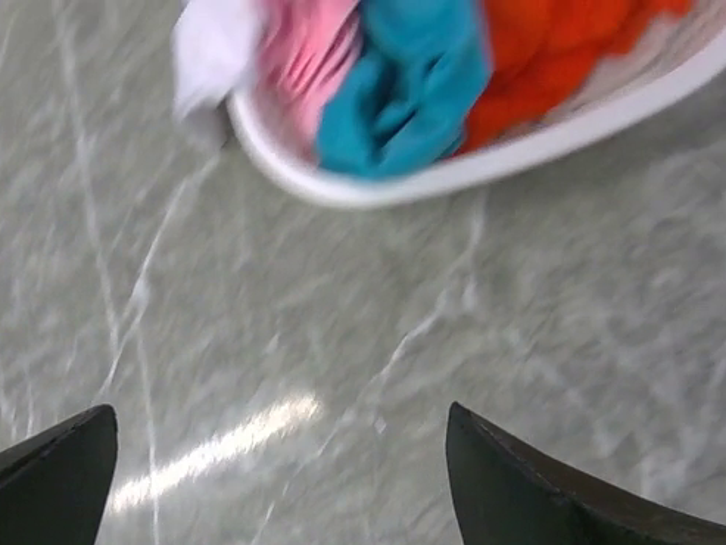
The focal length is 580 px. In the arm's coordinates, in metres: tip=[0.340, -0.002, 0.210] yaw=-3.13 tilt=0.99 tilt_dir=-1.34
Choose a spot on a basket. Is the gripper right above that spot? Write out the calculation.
Basket: at (694, 47)
Spot straight below the gripper: (402, 407)
Error right in the picture ≈ 0.135 m
Error up in the picture ≈ 0.151 m
Picture right, in the arm's axes = (cos(yaw), sin(yaw)) = (cos(-3.13), sin(-3.13)) = (-1.000, -0.012)
Picture up, in the arm's axes = (-sin(yaw), cos(yaw)) = (0.012, -1.000)
Move = error right × picture right + error up × picture up = 0.135 × (-1.000, -0.012) + 0.151 × (0.012, -1.000) = (-0.133, -0.153) m
Target = tip + move = (0.340, -0.002) + (-0.133, -0.153) = (0.207, -0.155) m
Length of the move = √((-0.133)² + (-0.153)²) = 0.203 m
Lined up (within 0.02 m)? 0.203 ≥ 0.02, so no
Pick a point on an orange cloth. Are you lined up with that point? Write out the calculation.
Orange cloth: at (547, 43)
Spot straight below the gripper: (402, 407)
Error right in the picture ≈ 0.080 m
Error up in the picture ≈ 0.181 m
Picture right, in the arm's axes = (cos(yaw), sin(yaw)) = (cos(-3.13), sin(-3.13)) = (-1.000, -0.012)
Picture up, in the arm's axes = (-sin(yaw), cos(yaw)) = (0.012, -1.000)
Move = error right × picture right + error up × picture up = 0.080 × (-1.000, -0.012) + 0.181 × (0.012, -1.000) = (-0.078, -0.182) m
Target = tip + move = (0.340, -0.002) + (-0.078, -0.182) = (0.262, -0.184) m
Length of the move = √((-0.078)² + (-0.182)²) = 0.198 m
Lined up (within 0.02 m)? 0.198 ≥ 0.02, so no
